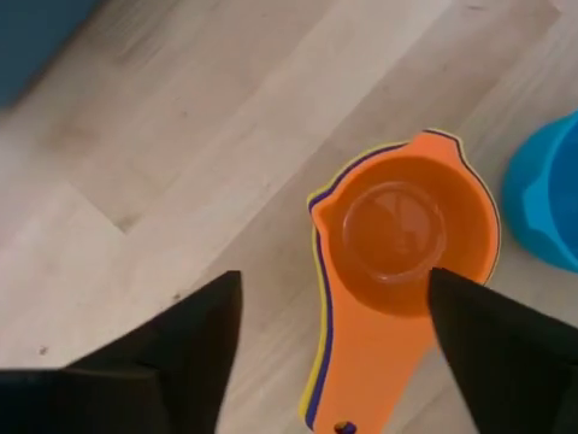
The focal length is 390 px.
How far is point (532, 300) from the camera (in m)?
0.211
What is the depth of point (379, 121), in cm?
21.1
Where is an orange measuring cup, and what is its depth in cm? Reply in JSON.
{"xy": [402, 211], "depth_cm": 19.5}
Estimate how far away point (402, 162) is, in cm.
16.5
